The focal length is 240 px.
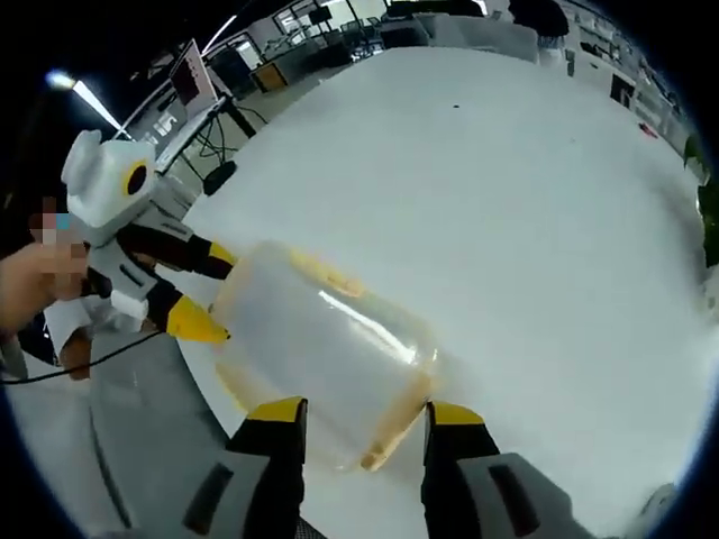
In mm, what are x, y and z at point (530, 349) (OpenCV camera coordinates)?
(141, 53, 155)

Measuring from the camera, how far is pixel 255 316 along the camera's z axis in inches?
10.04

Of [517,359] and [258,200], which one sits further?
[258,200]

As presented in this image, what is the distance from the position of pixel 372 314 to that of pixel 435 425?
13.2cm

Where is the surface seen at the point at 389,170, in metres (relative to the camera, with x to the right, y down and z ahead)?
(0.036, -0.149, 0.277)

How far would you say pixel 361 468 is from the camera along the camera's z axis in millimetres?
161

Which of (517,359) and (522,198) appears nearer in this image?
(517,359)

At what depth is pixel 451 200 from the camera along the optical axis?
231 millimetres

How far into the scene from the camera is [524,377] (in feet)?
0.49

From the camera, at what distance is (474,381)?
0.16m

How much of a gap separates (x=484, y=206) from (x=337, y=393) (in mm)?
236

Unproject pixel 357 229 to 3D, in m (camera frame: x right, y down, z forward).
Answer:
(-0.004, -0.062, 0.254)

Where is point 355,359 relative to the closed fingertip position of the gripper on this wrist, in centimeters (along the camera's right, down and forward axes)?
(-1.6, 0.9, 7.3)

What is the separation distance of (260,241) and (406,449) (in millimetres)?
300

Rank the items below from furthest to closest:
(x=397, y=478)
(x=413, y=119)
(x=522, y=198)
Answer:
(x=413, y=119)
(x=522, y=198)
(x=397, y=478)

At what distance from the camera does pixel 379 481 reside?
0.497ft

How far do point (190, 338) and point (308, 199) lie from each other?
23.6cm

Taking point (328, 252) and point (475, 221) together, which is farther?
point (328, 252)

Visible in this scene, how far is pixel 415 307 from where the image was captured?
20.3 cm

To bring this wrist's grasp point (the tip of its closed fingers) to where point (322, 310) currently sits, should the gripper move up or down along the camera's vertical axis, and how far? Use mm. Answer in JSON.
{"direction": "up", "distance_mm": 31}

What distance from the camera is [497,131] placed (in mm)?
251

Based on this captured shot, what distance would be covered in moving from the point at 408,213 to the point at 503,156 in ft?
0.53

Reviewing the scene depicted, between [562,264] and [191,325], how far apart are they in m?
0.32

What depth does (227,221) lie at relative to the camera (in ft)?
1.18

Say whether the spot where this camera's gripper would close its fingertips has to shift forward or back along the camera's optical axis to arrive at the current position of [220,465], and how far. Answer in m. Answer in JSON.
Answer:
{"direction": "back", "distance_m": 0.083}

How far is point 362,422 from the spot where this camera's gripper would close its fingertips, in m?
0.08

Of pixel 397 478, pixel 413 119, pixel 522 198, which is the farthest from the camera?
pixel 413 119
